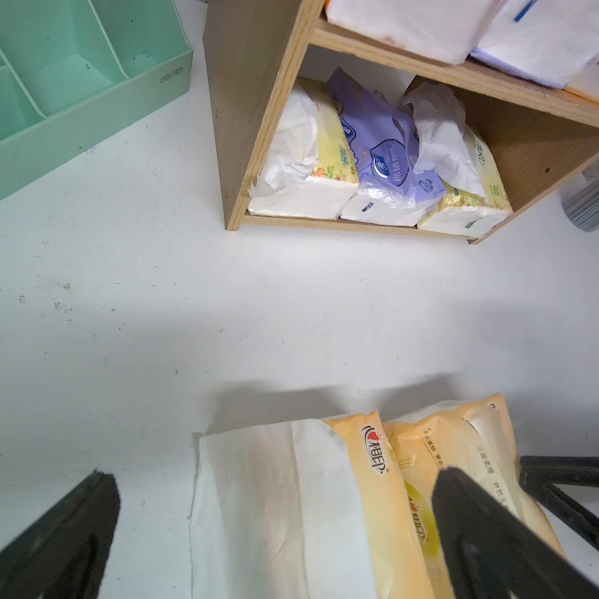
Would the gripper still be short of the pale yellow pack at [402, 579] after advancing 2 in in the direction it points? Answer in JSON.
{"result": false}
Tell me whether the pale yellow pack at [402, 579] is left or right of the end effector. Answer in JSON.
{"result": "right"}
